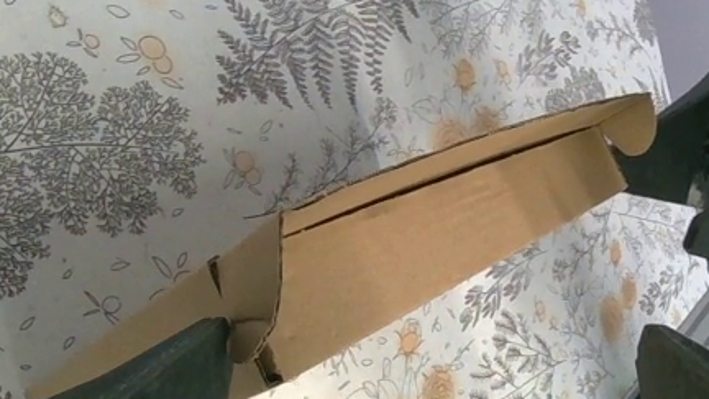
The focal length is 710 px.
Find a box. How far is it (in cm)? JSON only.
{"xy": [360, 253], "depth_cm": 17.0}
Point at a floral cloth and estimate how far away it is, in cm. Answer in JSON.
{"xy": [104, 40], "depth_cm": 27.1}
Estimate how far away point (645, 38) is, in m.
0.686
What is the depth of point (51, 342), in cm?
24.6
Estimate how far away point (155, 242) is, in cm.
28.0
